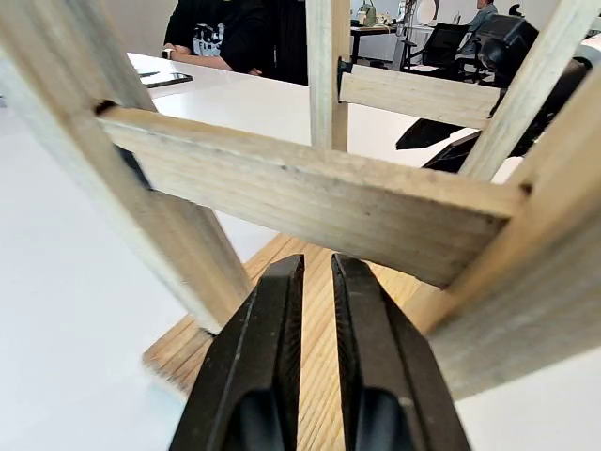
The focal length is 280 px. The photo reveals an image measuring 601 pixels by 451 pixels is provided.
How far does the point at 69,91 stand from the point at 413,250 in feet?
0.337

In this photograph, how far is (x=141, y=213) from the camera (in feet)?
0.339

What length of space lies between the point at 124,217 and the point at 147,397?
0.113 m

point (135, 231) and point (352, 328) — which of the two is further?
point (135, 231)

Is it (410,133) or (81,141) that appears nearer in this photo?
(81,141)

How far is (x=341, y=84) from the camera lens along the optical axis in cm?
21.5

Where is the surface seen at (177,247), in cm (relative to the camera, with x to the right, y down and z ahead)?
(-5.5, 0.2, 11.9)

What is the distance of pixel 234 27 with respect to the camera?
96.6 cm

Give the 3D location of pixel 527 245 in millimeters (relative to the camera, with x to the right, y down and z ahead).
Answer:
(42, 0, 54)

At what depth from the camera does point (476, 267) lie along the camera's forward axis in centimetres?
6.7

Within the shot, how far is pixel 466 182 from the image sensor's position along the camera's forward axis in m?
0.062

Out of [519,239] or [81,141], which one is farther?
[81,141]

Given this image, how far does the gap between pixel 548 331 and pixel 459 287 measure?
1.9cm

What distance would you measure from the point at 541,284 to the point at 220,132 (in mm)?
83

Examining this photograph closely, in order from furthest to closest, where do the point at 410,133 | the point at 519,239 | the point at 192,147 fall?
the point at 410,133
the point at 192,147
the point at 519,239

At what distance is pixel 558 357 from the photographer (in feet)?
0.212

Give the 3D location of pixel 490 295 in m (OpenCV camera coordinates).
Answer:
(0.040, 0.011, 0.062)

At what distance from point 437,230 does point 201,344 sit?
16.0 centimetres

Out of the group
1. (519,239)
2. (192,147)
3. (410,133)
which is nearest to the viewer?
(519,239)

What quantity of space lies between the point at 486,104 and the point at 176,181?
21.3cm

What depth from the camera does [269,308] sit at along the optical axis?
0.221 feet

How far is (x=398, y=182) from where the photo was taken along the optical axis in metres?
0.062

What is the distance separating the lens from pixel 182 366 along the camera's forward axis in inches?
6.63
